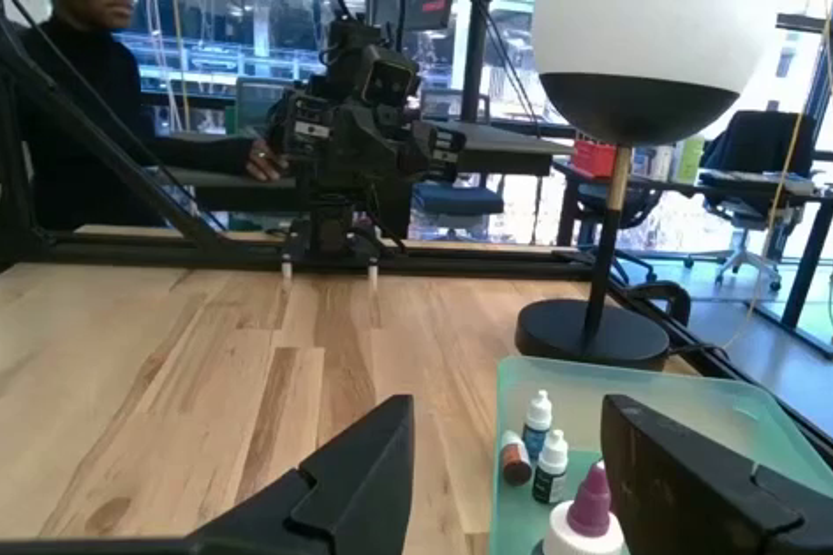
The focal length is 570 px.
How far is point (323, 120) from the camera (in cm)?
53.3
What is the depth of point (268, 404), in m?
0.438
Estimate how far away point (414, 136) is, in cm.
55.0
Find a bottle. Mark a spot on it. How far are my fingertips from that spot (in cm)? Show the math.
Where the fingertips would meet: pixel (516, 417), depth ~ 10.9 cm
Bottle: pixel (550, 474), depth ~ 35.6 cm
Ahead = object depth - fingertip depth = 35.6 - 10.9 = 24.7 cm
Right of the fingertips ~ 4.5 cm
Down from the fingertips ~ 7.8 cm
Distance = sqrt(ahead**2 + right**2 + down**2) = sqrt(24.7**2 + 4.5**2 + 7.8**2) = 26.3 cm
